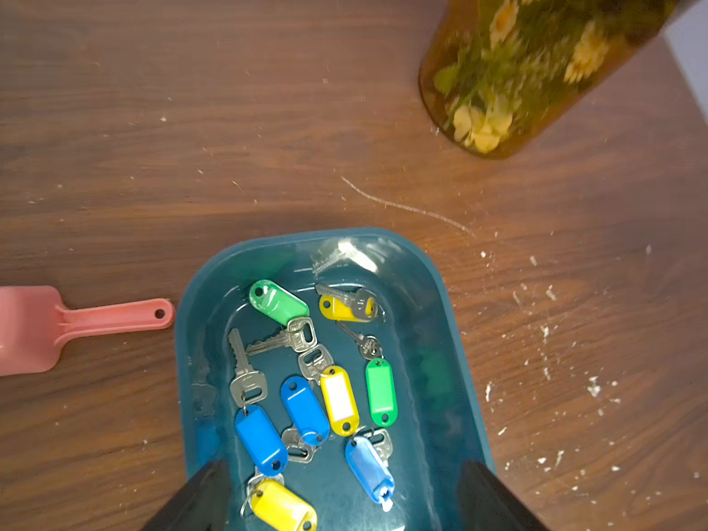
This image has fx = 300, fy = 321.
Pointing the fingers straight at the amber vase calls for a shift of 6 inches right and 5 inches up.
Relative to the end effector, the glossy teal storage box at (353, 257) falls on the right.
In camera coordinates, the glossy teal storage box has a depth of 9 inches.
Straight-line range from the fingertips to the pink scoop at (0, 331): 8 inches.
